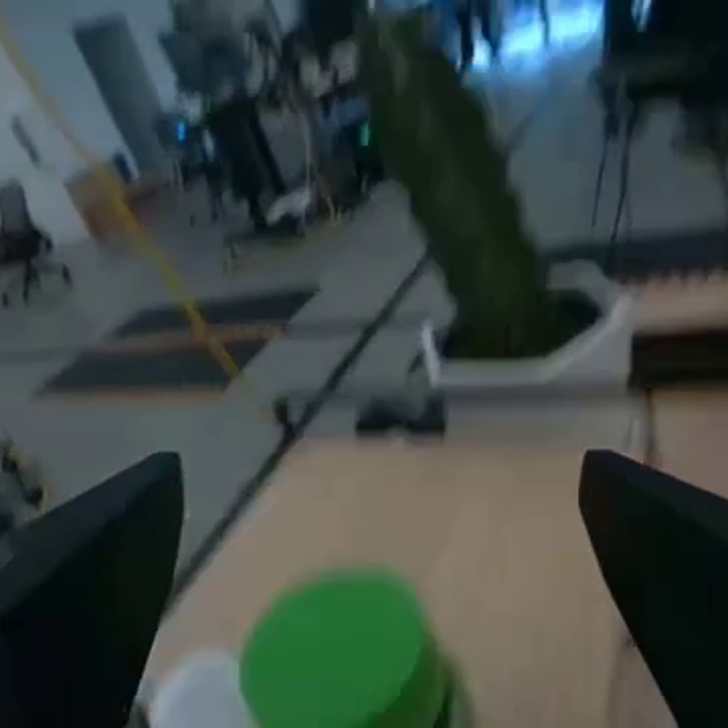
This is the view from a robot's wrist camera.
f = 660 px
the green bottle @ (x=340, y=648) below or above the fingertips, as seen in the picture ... below
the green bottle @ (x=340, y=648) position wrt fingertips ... 7 mm to the left / 48 mm down / 14 mm forward
